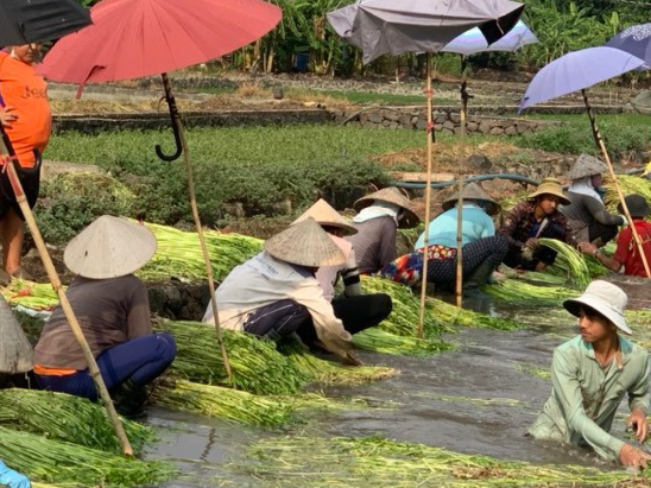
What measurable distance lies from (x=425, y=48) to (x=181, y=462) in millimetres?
4077

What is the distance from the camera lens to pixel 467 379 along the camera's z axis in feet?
31.3

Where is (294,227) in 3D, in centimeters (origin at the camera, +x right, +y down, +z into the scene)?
(-18, -10, 916)

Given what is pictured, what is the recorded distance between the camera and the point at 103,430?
707cm

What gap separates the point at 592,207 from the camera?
1429 cm

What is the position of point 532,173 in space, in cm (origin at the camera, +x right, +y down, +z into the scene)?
(268, -91, 2065)

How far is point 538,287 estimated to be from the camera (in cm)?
1279

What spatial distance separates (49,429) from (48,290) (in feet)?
7.22

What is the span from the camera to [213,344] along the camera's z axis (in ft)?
28.6

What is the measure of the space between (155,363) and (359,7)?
12.0 ft

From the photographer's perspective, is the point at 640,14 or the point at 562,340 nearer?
the point at 562,340

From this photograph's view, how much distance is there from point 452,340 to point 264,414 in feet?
9.64

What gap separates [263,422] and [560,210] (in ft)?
21.8

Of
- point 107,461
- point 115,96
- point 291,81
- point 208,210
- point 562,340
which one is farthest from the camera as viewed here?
point 291,81

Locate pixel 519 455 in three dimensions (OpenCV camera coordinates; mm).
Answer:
(919, 1002, 7591)

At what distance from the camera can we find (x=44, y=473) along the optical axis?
647cm

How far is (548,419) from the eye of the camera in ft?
25.7

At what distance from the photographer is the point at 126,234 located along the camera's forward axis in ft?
25.1

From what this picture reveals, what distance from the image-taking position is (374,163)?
18.2 meters

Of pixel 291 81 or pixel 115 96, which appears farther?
pixel 291 81

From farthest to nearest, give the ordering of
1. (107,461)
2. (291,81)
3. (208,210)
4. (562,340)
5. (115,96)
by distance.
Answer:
(291,81) → (115,96) → (208,210) → (562,340) → (107,461)

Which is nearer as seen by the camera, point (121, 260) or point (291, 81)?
point (121, 260)

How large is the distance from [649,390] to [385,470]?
1.64m
